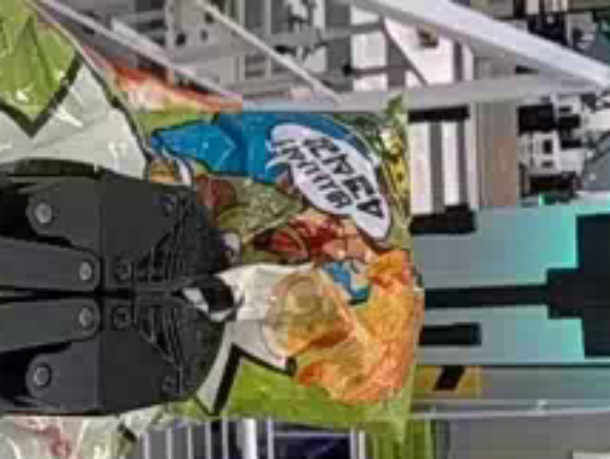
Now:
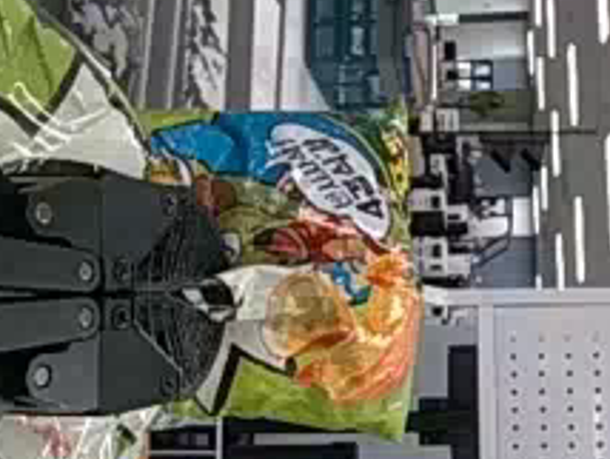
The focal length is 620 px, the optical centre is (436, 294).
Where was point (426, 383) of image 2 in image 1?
[548, 264]
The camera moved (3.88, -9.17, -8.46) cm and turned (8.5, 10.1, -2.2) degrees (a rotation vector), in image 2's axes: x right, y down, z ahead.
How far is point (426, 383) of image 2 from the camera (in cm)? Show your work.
Match in image 1: (548, 264)
Lens distortion: small
Corrected for the turn = (548, 264) rotated by (-8.5, -10.1, 2.2) degrees = (437, 358)
Shift in y = 358 - 383 = -25 px
Pixels from centre = 358 - 294 = 64 px
Depth = (focal length * move down - pixels from centre * move ahead) / shift = (620 * (-9.17) - 64 * (-8.46)) / (-25) = (-5685.4 - (-541.44)) / (-25) = -5143.96 / (-25) = 205.8 cm
